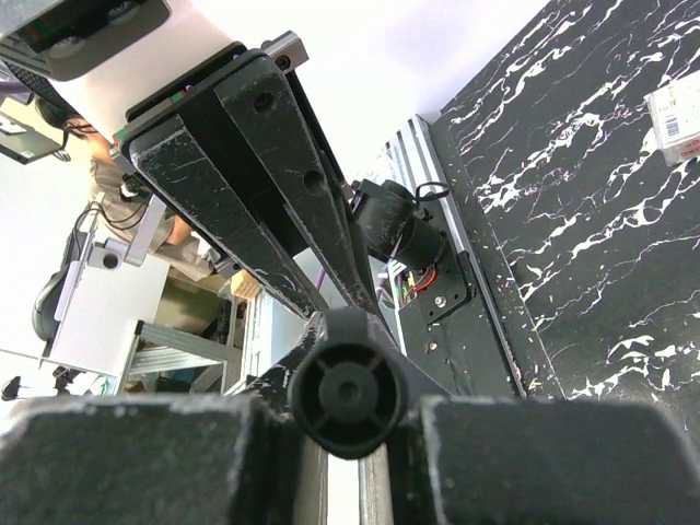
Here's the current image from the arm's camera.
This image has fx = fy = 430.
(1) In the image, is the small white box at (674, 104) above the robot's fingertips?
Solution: Yes
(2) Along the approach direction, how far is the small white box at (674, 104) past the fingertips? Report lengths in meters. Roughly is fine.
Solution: Roughly 0.26m
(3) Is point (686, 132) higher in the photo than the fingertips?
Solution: Yes
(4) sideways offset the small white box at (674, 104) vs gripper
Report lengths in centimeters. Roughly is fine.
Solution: Right 28cm
